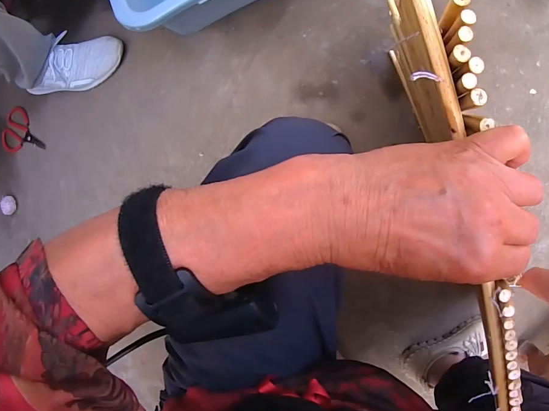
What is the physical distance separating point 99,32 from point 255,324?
27.83 inches

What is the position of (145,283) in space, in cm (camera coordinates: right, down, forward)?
(-6.3, 3.5, 16.9)

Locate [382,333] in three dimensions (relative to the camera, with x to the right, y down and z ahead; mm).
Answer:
(209, 258, 691)

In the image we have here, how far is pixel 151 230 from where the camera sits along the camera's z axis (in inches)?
6.61

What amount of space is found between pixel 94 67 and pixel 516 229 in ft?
2.439

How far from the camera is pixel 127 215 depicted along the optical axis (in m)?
0.174

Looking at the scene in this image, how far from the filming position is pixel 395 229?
16.3 cm

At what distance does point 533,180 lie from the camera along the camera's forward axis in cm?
16.2

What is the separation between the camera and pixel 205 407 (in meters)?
0.303

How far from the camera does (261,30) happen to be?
2.094ft

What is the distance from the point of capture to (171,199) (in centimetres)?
17.9

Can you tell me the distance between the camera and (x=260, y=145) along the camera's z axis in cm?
24.6

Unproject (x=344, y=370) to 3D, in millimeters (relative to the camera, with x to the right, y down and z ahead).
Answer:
(62, 160, 332)

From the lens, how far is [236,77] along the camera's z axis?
655 mm

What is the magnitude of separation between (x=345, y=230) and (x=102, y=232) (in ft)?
0.393
